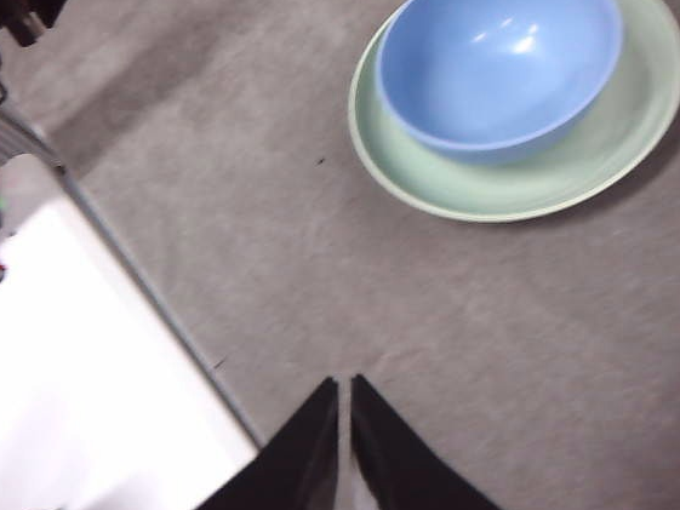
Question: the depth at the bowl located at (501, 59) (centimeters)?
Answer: 36.8

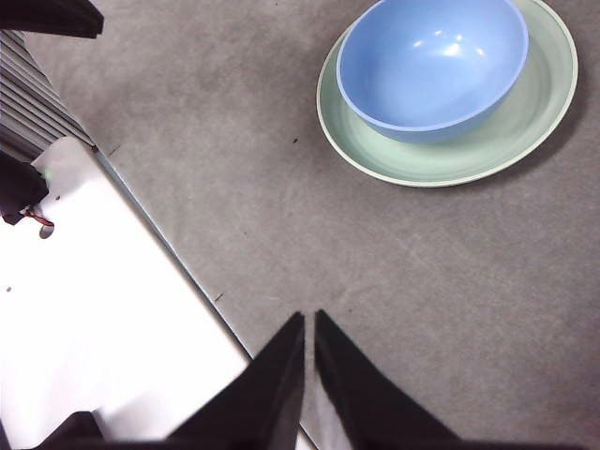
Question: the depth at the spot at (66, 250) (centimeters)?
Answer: 42.9

